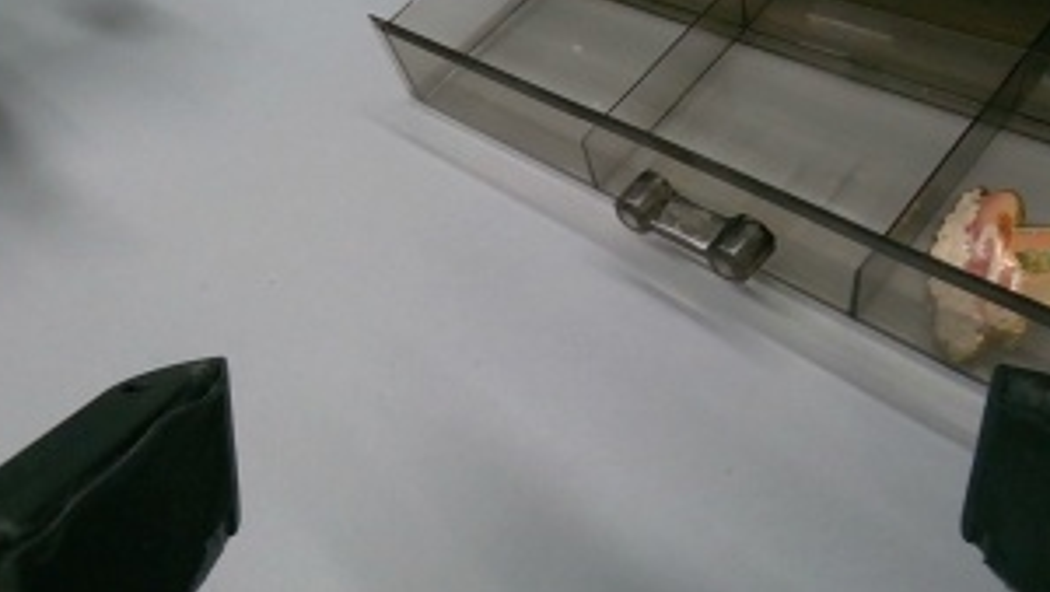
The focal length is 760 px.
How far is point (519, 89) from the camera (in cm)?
18.5
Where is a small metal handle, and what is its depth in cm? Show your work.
Pixel: (691, 222)
Edges: (624, 192), (762, 261)
Size in the image = √((762 - 624)² + (261 - 192)²) = 154 px
True size ≈ 3.4 cm
Distance from the camera = focal length × true size / size in the image = 760 × 3.4 / 154 = 16.8 cm
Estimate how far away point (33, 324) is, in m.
0.233
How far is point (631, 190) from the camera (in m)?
0.170
